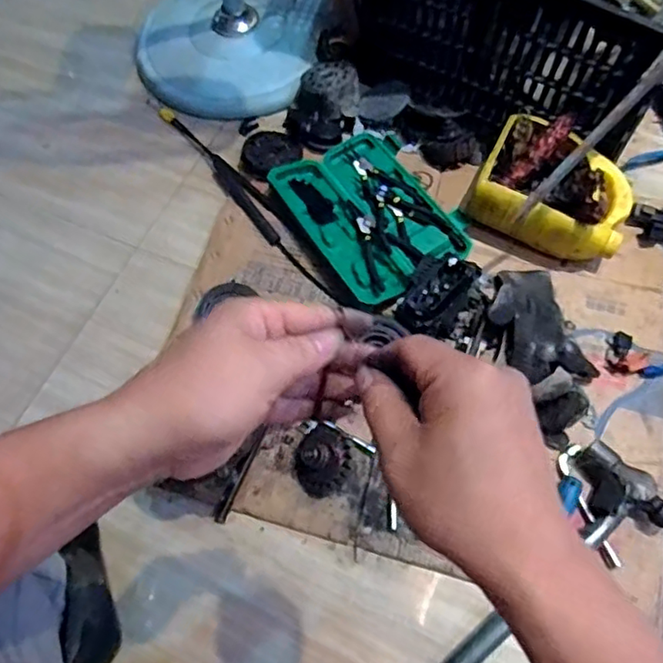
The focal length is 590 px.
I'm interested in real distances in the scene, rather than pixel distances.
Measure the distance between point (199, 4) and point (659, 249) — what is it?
3.189 ft

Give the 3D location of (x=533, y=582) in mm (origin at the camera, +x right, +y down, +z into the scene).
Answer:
(78, 97, 235)

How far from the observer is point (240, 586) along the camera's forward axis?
0.744 metres

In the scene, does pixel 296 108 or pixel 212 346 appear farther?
pixel 296 108

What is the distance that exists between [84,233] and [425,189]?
0.571m

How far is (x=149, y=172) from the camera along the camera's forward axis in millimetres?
1022

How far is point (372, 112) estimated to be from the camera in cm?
103.7

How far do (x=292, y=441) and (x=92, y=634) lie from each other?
0.317 metres

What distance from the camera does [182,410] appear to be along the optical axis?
26.8 centimetres

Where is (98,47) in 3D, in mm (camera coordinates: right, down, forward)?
(-467, -570, 1152)

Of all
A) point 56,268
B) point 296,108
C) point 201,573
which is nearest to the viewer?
point 201,573

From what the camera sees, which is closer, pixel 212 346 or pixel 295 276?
pixel 212 346

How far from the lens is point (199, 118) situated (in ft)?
3.478

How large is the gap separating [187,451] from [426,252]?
0.680 meters

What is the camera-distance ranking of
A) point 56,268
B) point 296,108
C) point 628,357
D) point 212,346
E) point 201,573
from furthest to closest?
1. point 296,108
2. point 56,268
3. point 628,357
4. point 201,573
5. point 212,346

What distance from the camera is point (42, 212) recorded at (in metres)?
0.993

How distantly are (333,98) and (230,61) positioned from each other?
22.5cm

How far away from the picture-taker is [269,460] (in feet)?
2.614

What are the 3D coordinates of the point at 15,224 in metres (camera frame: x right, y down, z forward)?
(-0.537, -0.182, 0.982)

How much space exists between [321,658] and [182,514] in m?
0.241

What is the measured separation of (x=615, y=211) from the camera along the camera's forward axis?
88.6 cm

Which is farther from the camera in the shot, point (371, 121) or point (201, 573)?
point (371, 121)

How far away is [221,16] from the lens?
1.102m
